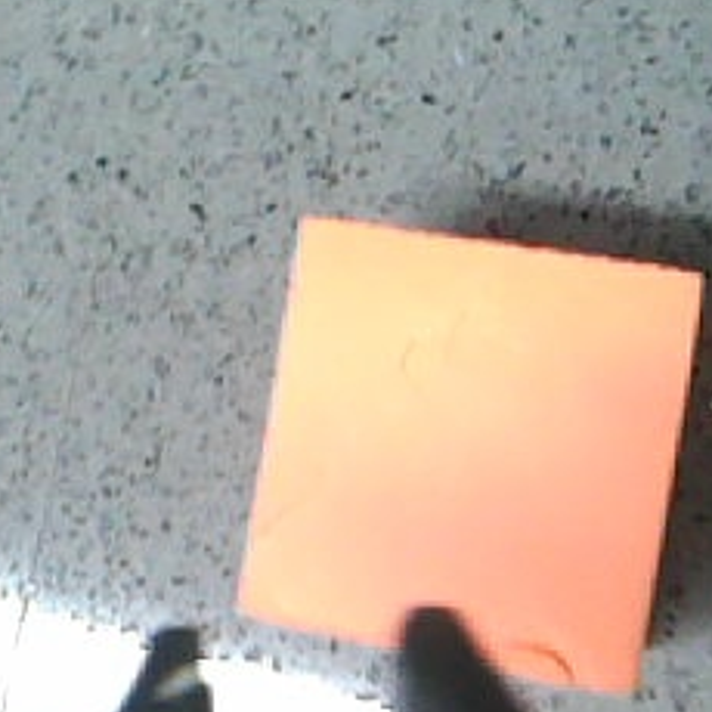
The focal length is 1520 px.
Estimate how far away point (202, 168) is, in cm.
29.4
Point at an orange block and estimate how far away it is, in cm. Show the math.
Location: (475, 422)
Endpoints: (271, 417), (671, 485)
Size in the image = sqrt((671 - 271)^2 + (485 - 417)^2) = 406 px
True size ≈ 5.8 cm
Depth = focal length * true size / size in the image = 1520 * 5.8 / 406 = 21.7 cm
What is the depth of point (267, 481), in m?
0.225
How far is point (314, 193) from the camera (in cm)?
28.8
